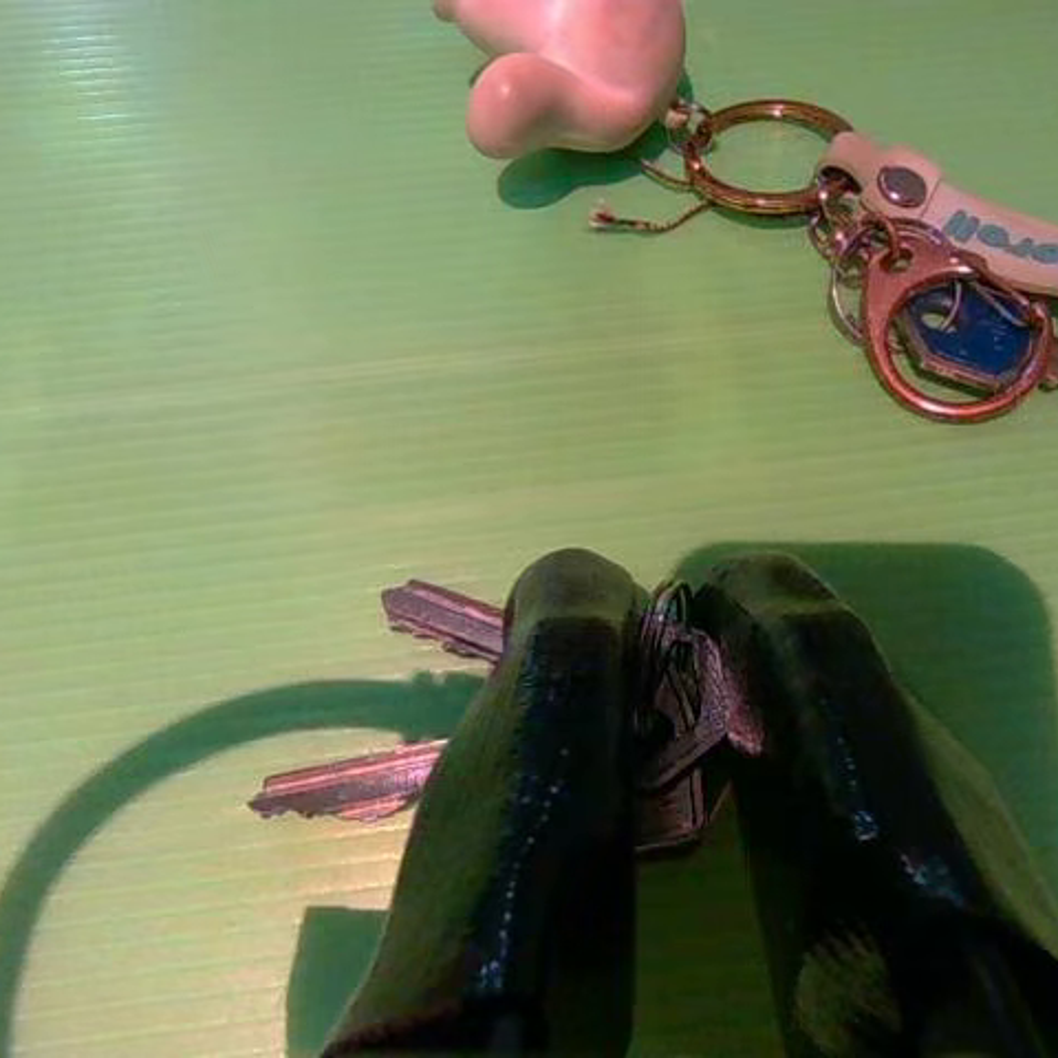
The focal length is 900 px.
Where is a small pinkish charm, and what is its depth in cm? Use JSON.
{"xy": [574, 67], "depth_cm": 12.0}
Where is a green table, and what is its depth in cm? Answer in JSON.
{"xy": [168, 331], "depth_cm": 12.9}
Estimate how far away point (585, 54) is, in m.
0.120
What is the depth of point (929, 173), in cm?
13.5
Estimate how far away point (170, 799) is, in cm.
10.1
